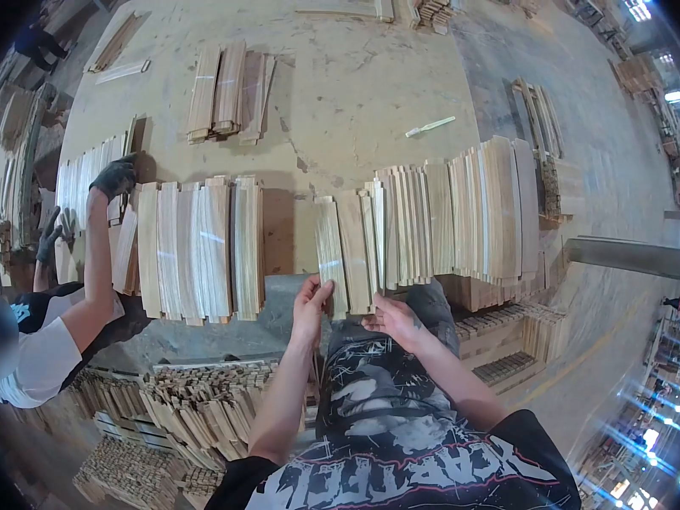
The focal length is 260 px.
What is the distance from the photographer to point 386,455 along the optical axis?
22.7 centimetres

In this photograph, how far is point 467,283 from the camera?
1.169 meters

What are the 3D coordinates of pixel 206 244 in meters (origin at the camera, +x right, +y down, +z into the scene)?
(-0.220, -0.018, 0.390)

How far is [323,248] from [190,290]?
0.262 metres

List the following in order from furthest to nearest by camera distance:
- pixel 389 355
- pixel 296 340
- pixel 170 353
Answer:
1. pixel 170 353
2. pixel 389 355
3. pixel 296 340

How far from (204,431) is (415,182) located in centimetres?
125.4

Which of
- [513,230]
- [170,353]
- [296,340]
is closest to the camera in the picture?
[513,230]

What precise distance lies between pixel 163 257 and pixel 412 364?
50.2cm

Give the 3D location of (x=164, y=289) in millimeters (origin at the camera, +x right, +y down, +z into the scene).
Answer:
(-312, 60, 385)

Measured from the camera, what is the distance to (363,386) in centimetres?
41.5

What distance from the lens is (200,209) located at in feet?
1.261

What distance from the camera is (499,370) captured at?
1274 mm

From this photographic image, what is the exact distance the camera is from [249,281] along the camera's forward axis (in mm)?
424

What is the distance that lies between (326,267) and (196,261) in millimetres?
243

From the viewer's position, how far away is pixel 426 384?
1.349 ft

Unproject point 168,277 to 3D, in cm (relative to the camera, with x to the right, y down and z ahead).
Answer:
(-30.0, 3.7, 38.4)

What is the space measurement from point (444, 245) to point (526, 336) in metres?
1.226

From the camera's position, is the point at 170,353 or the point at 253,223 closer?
the point at 253,223

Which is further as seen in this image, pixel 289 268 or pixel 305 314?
pixel 289 268

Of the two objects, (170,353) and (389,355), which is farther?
(170,353)

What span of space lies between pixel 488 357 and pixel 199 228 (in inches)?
57.14

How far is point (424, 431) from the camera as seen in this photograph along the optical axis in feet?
0.904

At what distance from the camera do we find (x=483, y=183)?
385mm
